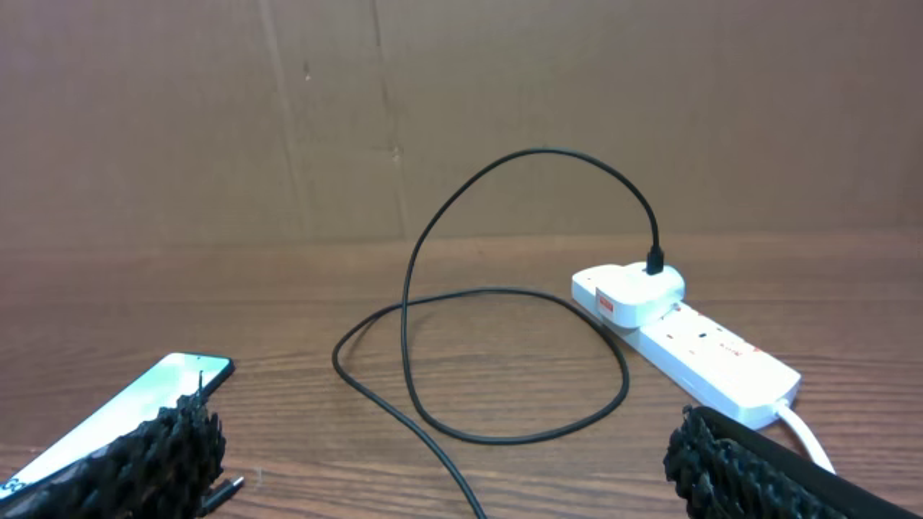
The left/right gap between the gripper fingers and the phone at column 168, row 381 measures 0.25 m left.
The fingertips would draw level with the phone at column 168, row 381 after a forward move of 0.25 m.
